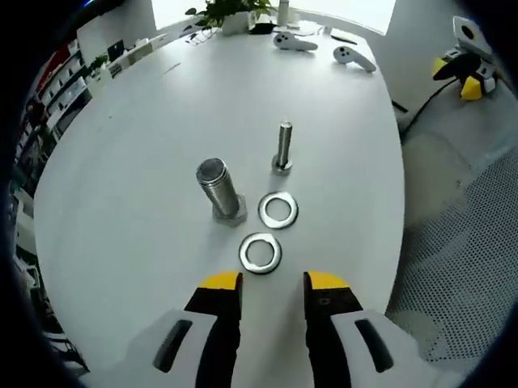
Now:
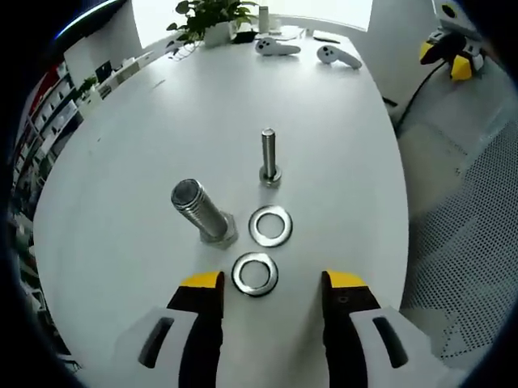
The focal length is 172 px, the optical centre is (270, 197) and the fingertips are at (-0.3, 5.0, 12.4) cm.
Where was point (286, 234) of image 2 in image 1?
[291, 218]
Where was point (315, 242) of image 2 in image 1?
[317, 228]
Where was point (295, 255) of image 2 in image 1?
[299, 238]
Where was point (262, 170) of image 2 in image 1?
[275, 159]
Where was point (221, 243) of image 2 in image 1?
[231, 221]
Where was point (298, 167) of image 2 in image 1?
[307, 159]
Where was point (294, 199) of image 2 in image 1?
[301, 187]
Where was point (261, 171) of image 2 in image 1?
[274, 159]
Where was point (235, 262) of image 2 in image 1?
[242, 240]
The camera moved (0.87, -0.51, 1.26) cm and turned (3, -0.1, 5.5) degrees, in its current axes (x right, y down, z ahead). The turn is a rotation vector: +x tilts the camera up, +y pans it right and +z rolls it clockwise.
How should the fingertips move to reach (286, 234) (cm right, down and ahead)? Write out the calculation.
Same point in image 1: (291, 218)
Lens distortion: small
Corrected for the turn = (291, 218) rotated by (-3, 0.1, -5.5) degrees = (294, 225)
Shift in y = 225 − 234 = -9 px, too small to triangulate
Depth by eye ≈ 13.8 cm
Right of the camera = (x − centre x) × depth ÷ focal length = (286 − 270) × 13.8 ÷ 172 = 1.3 cm
Down from the camera = (y − centre y) × depth ÷ focal length = (234 − 197) × 13.8 ÷ 172 = 3.0 cm
Offset = (right, down, depth) − fingertips = (1.3, 3.0, 13.8) − (-0.3, 5.0, 12.4) = (1.6, -2.0, 1.4) cm
Would closing now pinch that exact spot? no
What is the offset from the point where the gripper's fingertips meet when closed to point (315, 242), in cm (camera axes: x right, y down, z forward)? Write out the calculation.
Same point in image 1: (317, 228)
Lens distortion: small
Corrected for the turn = (317, 228) rotated by (-3, 0.1, -5.5) degrees = (321, 233)
Shift in y = 233 − 242 = -9 px, too small to triangulate
Depth by eye ≈ 13.5 cm
Right of the camera ≈ 3.7 cm
Down from the camera ≈ 3.7 cm
Offset = (right, down, depth) − fingertips = (3.7, 3.7, 13.5) − (-0.3, 5.0, 12.4) = (4.0, -1.3, 1.1) cm
Would closing now pinch that exact spot? maybe
